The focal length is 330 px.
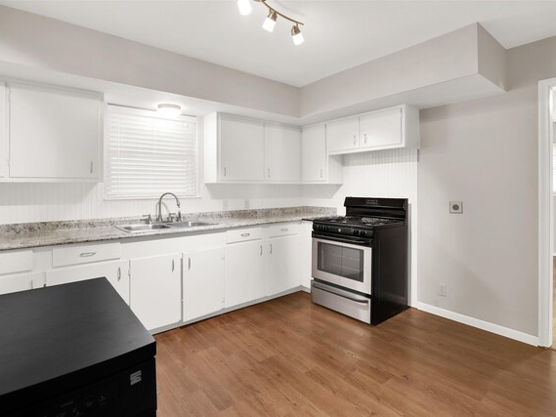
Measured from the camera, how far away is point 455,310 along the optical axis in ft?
10.5

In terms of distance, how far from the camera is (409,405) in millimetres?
1955

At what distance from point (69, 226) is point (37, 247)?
67 cm

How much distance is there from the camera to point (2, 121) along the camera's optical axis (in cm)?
241

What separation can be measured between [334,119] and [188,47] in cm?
185

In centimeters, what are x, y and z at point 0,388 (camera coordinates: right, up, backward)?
(-54, -35, -65)

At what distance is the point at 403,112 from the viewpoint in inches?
125

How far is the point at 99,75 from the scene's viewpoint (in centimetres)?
252

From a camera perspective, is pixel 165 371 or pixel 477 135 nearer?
pixel 165 371

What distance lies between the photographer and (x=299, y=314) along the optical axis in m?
3.35

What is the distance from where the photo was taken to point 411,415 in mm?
1872

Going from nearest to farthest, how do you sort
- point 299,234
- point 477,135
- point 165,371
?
point 165,371, point 477,135, point 299,234

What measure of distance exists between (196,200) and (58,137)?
4.93 feet

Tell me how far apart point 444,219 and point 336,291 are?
4.30 feet

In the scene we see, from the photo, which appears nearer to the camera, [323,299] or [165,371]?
[165,371]

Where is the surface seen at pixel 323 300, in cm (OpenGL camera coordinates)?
(50, -99, -352)

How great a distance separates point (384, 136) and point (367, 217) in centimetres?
97

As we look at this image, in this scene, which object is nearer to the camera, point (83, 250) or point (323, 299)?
point (83, 250)

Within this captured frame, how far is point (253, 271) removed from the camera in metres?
3.55

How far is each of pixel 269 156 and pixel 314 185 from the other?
863mm

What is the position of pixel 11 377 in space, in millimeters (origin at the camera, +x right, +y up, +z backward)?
(-552, -350, -684)

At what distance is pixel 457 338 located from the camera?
2816 millimetres

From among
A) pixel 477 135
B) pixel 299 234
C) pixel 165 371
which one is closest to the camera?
pixel 165 371
